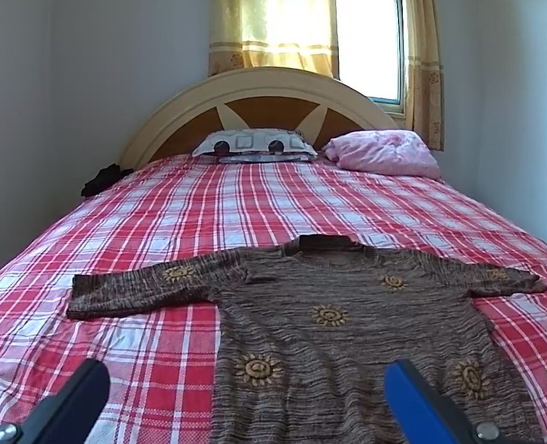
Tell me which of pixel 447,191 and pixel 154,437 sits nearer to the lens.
Pixel 154,437.
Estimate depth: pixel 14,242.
Around 134.9 centimetres.
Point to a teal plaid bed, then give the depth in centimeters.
No teal plaid bed visible.
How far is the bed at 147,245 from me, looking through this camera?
Around 68.2 centimetres.
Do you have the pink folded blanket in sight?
Yes.
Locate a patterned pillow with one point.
255,143
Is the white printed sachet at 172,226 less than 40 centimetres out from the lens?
Not in view.
